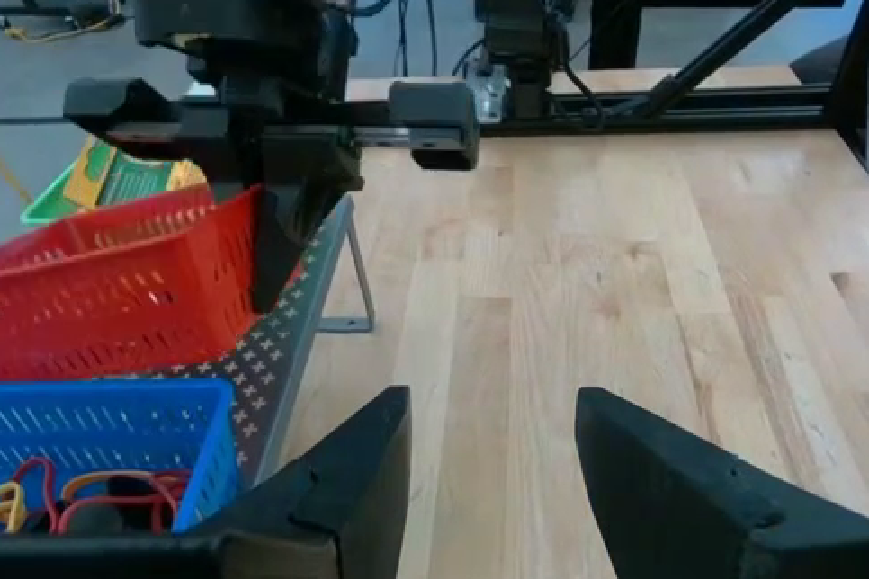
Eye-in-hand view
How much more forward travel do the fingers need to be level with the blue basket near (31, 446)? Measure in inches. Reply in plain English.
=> The remaining forward travel before the fingers are even with the blue basket near (31, 446) is 4.8 in.
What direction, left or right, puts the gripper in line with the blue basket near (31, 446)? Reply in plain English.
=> Relative to my fingers, the blue basket near (31, 446) is on my left.
